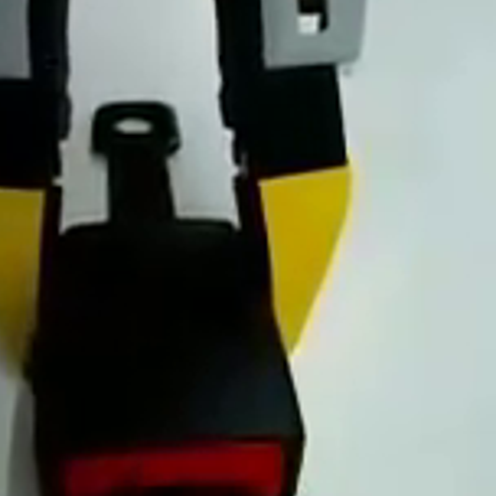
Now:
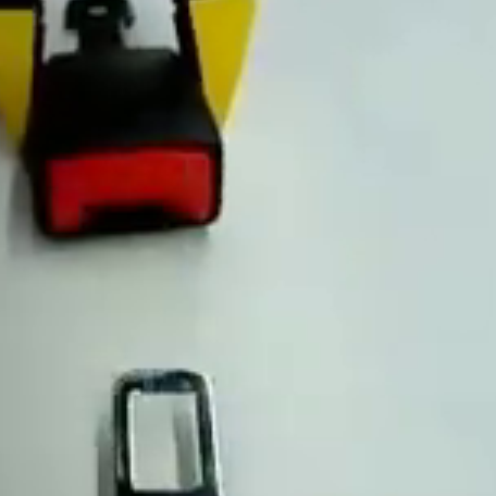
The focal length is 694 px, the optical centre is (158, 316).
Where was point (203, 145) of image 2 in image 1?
[277, 437]
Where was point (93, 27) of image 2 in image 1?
[128, 154]
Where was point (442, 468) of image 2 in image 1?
out of view
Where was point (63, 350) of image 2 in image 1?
out of view
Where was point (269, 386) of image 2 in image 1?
out of view
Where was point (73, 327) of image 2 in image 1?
out of view
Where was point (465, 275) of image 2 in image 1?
out of view
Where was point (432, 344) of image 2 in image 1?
out of view
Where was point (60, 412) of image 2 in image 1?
out of view
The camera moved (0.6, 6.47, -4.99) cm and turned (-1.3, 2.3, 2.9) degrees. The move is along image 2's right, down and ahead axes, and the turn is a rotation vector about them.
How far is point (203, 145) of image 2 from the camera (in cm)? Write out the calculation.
Same point in image 1: (277, 437)
Lens distortion: small
With the camera's turn undone = (277, 437) rotated by (1.3, -2.3, -2.9) degrees = (254, 415)
Parallax in y = 415 - 145 = 270 px
Pixels from centre = 415 - 316 = 99 px
Depth = (focal length * move down - pixels from centre * move ahead) / parallax = (694 * 6.47 - 99 * (-4.99)) / 270 = (4490.18 - (-494.01)) / 270 = 4984.19 / 270 = 18.5 cm
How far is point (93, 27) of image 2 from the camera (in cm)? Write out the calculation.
Same point in image 1: (128, 154)
Lens distortion: too large to triangulate
Depth by eye ≈ 26.5 cm
